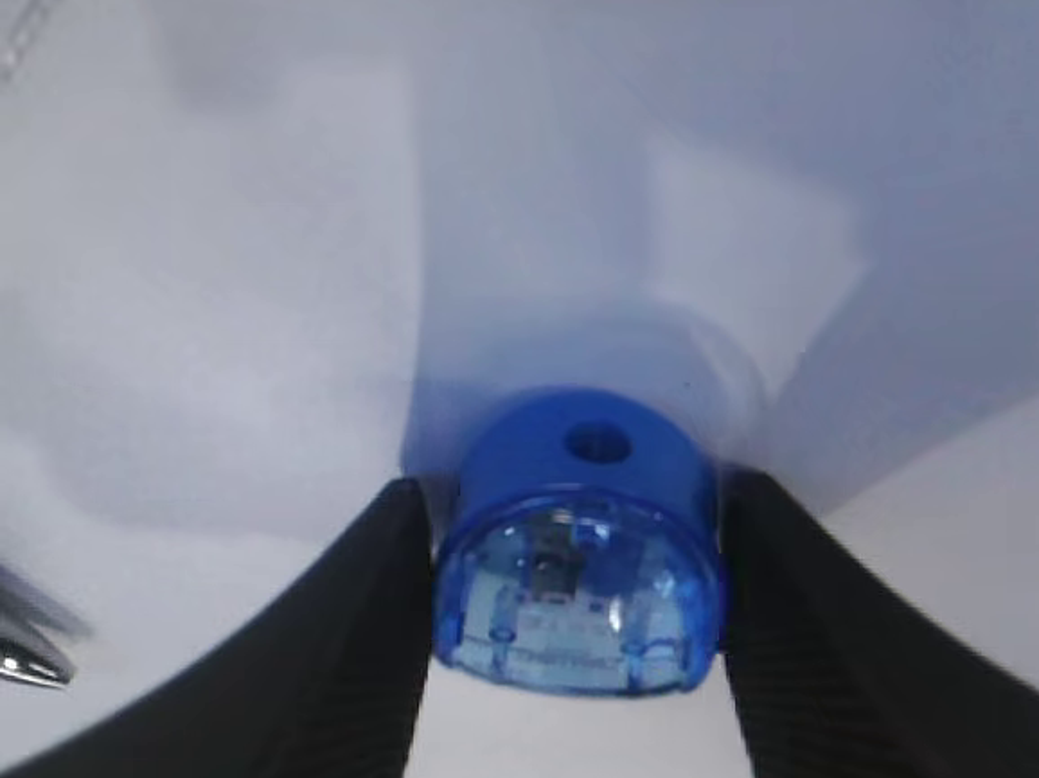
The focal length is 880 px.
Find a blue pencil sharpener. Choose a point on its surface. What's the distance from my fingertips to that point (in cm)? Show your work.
Where the fingertips would meet: pixel (570, 503), depth ~ 12.1 cm
Blue pencil sharpener: pixel (579, 557), depth ~ 10.2 cm
Ahead = object depth - fingertip depth = 10.2 - 12.1 = -1.9 cm
Right of the fingertips ~ 0.1 cm
Down from the fingertips ~ 0.2 cm
Total distance = sqrt(ahead**2 + right**2 + down**2) = sqrt((-1.9)**2 + 0.1**2 + 0.2**2) = 1.9 cm
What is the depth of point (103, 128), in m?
0.094
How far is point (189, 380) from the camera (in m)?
0.113
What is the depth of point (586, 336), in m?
0.107
